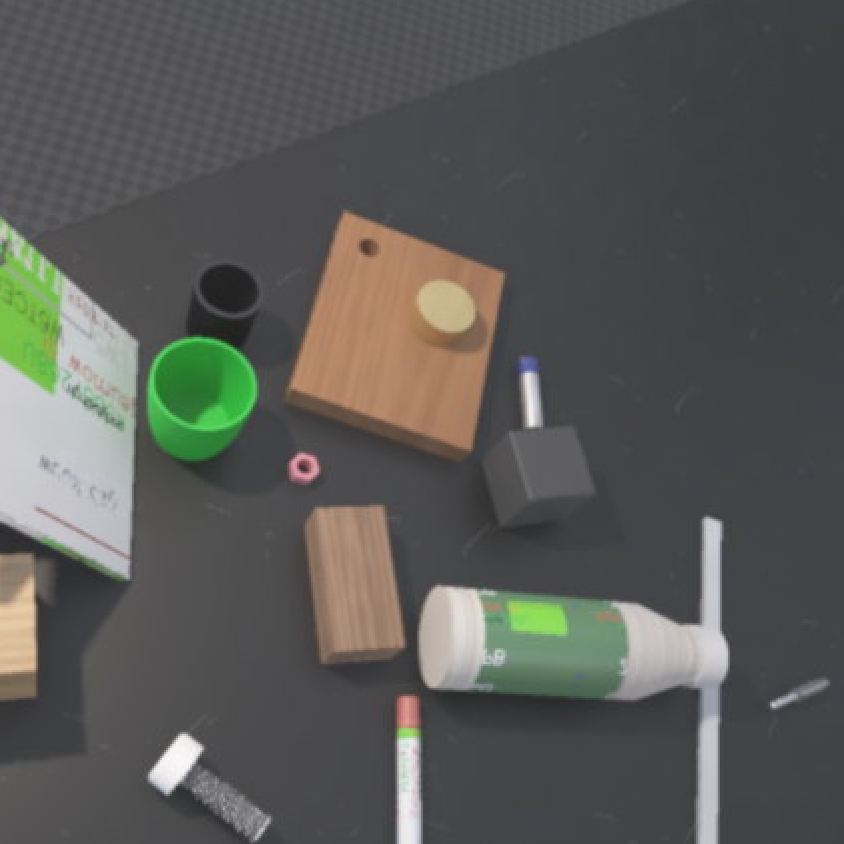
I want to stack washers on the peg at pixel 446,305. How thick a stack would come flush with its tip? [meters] 0.016
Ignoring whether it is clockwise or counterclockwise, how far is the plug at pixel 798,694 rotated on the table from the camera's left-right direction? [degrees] 23
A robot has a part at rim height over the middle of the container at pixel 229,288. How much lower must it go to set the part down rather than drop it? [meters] 0.033
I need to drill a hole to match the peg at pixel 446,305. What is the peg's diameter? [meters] 0.032
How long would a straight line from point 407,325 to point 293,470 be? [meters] 0.107
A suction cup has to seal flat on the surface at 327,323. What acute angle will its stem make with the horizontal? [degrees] 90
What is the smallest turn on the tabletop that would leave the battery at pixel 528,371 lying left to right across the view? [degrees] 88
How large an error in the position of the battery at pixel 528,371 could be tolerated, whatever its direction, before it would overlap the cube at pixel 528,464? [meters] 0.011
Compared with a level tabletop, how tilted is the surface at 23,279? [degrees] 54
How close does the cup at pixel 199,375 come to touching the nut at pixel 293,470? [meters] 0.030
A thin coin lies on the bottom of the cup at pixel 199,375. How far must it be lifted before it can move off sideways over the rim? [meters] 0.041
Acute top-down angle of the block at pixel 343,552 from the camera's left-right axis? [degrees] 80
